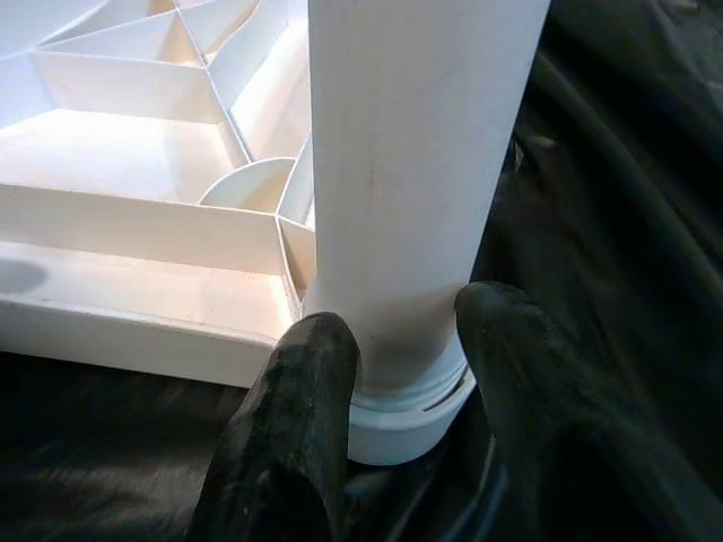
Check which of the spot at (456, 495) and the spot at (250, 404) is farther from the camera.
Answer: The spot at (456, 495)
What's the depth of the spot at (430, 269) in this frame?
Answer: 3.7 in
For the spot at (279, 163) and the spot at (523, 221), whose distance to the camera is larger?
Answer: The spot at (523, 221)
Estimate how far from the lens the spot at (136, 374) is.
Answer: 5.9 in
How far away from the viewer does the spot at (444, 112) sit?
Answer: 2.8 in
